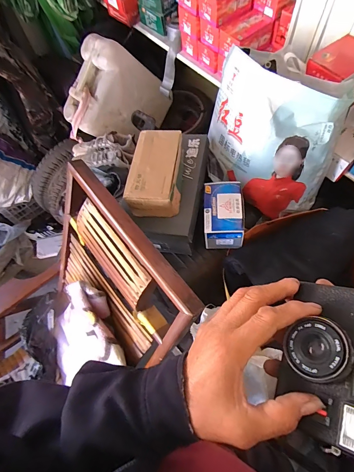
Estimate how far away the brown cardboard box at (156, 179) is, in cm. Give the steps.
Endpoints: (153, 130), (151, 217)
Real size ≈ 20.2 cm
Size in pixels = √((153 − 151)² + (217 − 130)²) = 87 px
Focal length ≈ 290 px
Distance = focal length × real size ÷ size in pixels = 290 × 20.2 ÷ 87 = 67.3 cm
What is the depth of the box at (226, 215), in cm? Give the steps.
Endpoints: (223, 181), (223, 249)
Real size ≈ 16.5 cm
Size in pixels = 249 − 181 = 68 px
Distance = focal length × real size ÷ size in pixels = 290 × 16.5 ÷ 68 = 70.4 cm
